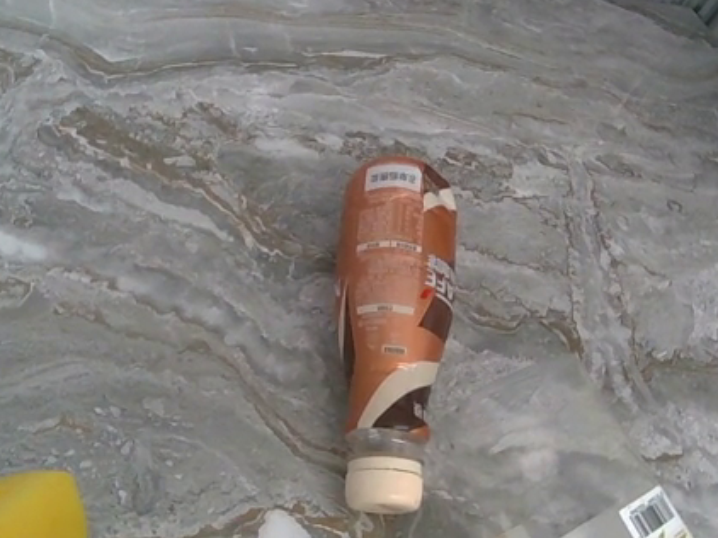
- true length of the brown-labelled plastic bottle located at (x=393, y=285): 165 mm
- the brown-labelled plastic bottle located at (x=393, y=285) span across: 49 mm
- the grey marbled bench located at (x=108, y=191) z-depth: 339 mm
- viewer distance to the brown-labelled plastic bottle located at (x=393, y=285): 299 mm
